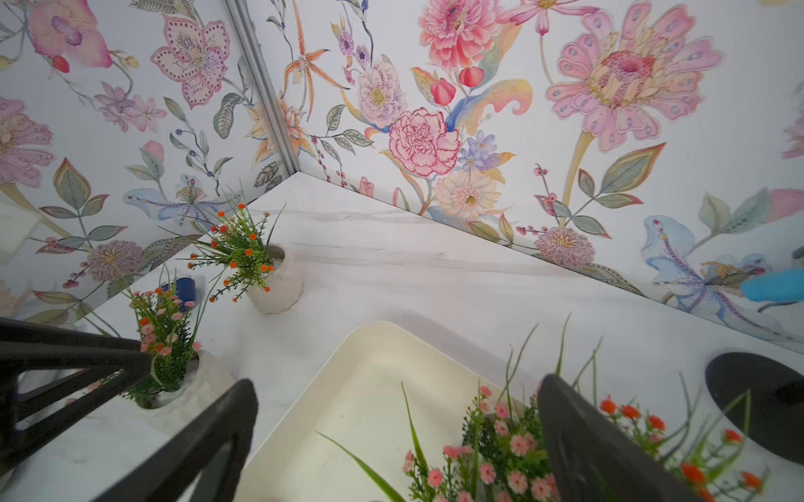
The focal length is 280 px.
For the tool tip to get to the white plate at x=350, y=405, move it 0.06 metres to the left, 0.26 metres down and 0.18 metres forward.
